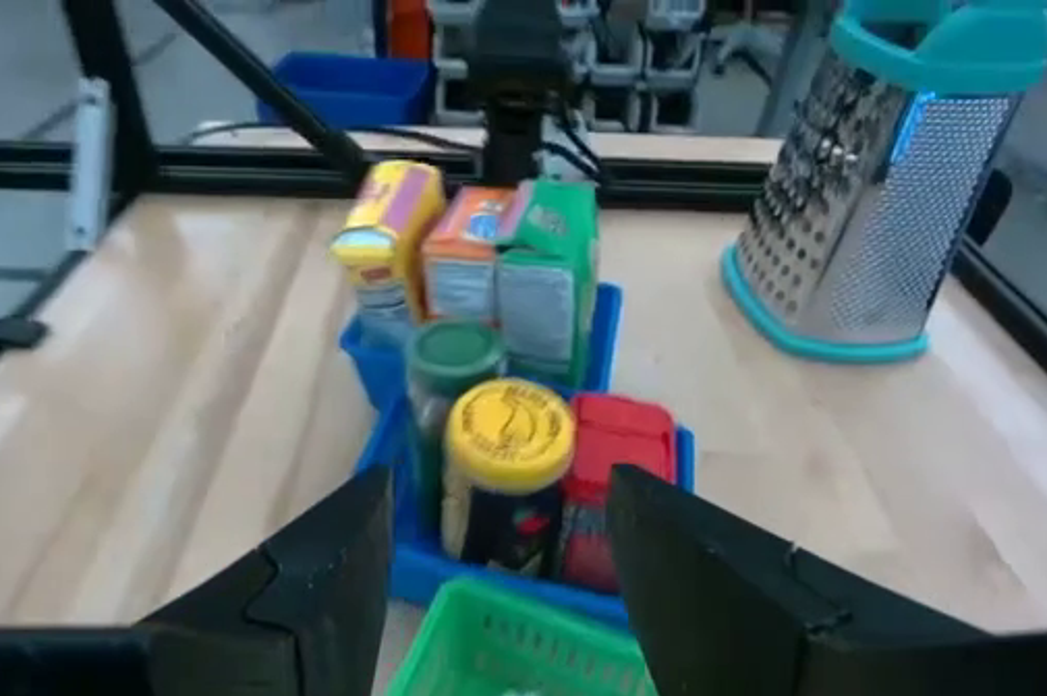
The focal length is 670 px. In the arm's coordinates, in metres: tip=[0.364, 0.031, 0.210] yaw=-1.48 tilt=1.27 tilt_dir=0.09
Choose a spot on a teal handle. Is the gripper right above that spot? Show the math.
Teal handle: at (979, 50)
Going straight down, the gripper lands: below the image
Gap right in the image ≈ 0.277 m
Gap up in the image ≈ 0.305 m
Image right, in the arm's axes = (cos(yaw), sin(yaw)) = (cos(-1.48), sin(-1.48)) = (0.091, -0.996)
Image up, in the arm's axes = (-sin(yaw), cos(yaw)) = (0.996, 0.091)
Move = gap right · image right + gap up · image up = 0.277 · (0.091, -0.996) + 0.305 · (0.996, 0.091) = (0.329, -0.248) m
Target = tip + move = (0.364, 0.031) + (0.329, -0.248) = (0.693, -0.217) m
Length of the move = √(0.329² + (-0.248)²) = 0.412 m
Lined up (within 0.02 m)? 0.412 ≥ 0.02, so no
